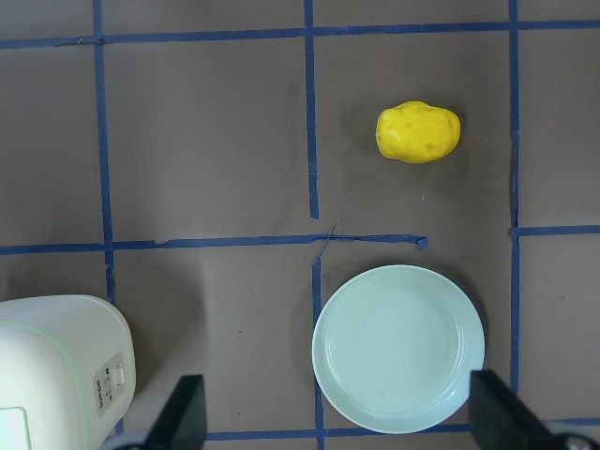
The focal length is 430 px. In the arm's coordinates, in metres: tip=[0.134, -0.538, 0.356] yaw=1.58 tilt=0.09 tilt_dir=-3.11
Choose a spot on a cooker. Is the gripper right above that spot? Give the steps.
Cooker: at (56, 366)
Spot straight below the gripper: (314, 271)
Offset right in the picture: about -0.218 m
Offset up in the picture: about -0.056 m
Picture right, in the arm's axes = (cos(yaw), sin(yaw)) = (cos(1.58), sin(1.58)) = (-0.009, 1.000)
Picture up, in the arm's axes = (-sin(yaw), cos(yaw)) = (-1.000, -0.009)
Move = offset right * picture right + offset up * picture up = -0.218 * (-0.009, 1.000) + (-0.056) * (-1.000, -0.009) = (0.058, -0.217) m
Target = tip + move = (0.134, -0.538) + (0.058, -0.217) = (0.192, -0.755) m
Distance to move = sqrt(0.058^2 + (-0.217)^2) = 0.225 m
Lined up (within 0.02 m)? 0.225 >= 0.02, so no
